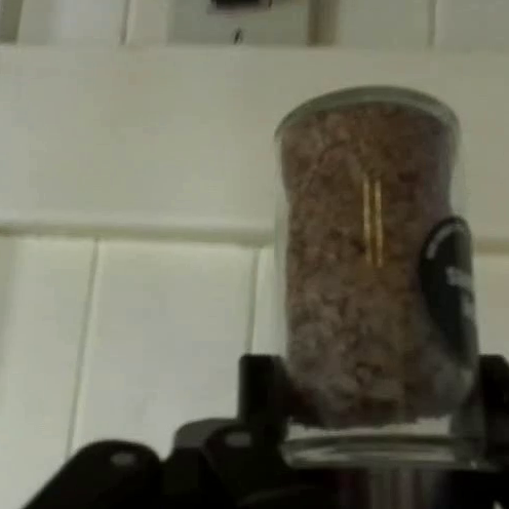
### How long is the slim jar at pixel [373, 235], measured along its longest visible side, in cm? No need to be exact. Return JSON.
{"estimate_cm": 8}

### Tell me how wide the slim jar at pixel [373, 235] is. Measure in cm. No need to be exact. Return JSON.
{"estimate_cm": 4}

